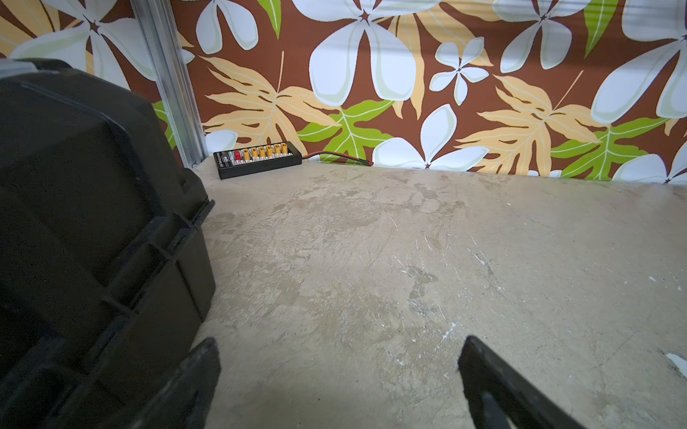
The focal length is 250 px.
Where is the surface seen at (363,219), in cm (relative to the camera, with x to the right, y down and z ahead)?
(2.7, 0.7, 34.2)

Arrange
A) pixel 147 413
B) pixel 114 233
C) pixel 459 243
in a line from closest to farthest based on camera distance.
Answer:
pixel 147 413
pixel 114 233
pixel 459 243

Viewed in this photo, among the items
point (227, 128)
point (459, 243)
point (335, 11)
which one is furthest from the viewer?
point (227, 128)

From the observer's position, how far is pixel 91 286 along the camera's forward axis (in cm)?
10.1

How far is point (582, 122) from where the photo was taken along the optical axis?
0.46 meters

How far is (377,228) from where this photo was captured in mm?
329

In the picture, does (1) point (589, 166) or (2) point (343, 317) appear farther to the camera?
(1) point (589, 166)

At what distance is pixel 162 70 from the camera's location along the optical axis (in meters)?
0.40

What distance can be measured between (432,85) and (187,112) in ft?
1.45

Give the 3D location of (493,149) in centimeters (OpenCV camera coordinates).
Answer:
(30.0, -12.2, 49.2)

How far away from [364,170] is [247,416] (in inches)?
14.53

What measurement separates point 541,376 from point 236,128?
0.55 meters

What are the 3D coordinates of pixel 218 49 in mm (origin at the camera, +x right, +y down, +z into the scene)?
(-211, -260, 410)

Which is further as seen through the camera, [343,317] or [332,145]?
[332,145]

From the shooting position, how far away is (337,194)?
0.39 meters

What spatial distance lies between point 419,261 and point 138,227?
0.26 metres

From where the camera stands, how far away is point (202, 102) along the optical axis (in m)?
0.46

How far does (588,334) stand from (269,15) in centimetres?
54.6

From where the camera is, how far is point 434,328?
22.5cm

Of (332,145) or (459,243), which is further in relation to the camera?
(332,145)

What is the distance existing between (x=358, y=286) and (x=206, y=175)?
319 mm

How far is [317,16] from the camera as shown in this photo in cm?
38.2

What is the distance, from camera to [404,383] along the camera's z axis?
18.8cm
